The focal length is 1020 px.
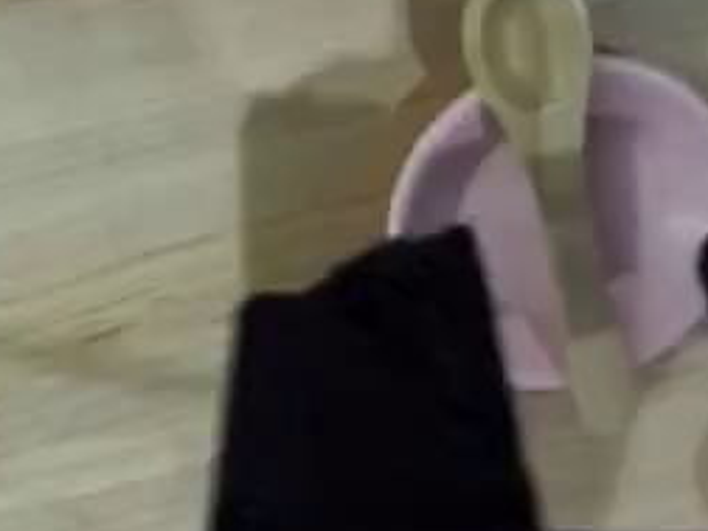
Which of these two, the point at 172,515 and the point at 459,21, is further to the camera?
the point at 172,515

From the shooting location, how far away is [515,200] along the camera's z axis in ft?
0.74

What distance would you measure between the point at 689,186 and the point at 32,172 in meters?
0.14

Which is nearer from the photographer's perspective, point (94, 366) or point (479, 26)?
point (479, 26)

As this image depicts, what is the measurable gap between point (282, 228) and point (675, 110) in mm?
89

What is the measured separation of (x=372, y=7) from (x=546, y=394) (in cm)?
10.6

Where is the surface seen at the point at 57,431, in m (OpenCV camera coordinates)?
(-0.070, 0.039, 0.244)

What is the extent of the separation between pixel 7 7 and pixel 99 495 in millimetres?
119

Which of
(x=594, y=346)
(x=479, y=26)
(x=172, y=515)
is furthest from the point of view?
(x=172, y=515)

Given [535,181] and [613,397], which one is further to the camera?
[613,397]

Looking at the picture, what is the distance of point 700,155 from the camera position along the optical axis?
0.22 metres

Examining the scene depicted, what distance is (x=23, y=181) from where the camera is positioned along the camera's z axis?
0.715 ft

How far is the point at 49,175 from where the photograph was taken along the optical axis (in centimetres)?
21.8

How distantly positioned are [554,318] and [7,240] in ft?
0.40

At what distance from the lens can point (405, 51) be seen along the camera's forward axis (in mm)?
214

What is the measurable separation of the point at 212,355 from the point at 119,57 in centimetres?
7.2

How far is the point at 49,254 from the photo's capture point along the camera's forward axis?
0.23 m

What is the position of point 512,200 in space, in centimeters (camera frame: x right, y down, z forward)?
(3.5, -1.4, 22.7)

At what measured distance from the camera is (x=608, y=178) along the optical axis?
0.23 meters

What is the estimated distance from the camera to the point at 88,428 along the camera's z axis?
245 mm

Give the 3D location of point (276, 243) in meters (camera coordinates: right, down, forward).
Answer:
(-0.017, -0.005, 0.230)

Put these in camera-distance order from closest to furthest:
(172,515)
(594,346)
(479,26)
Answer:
1. (479,26)
2. (594,346)
3. (172,515)

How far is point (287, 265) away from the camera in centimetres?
23.2
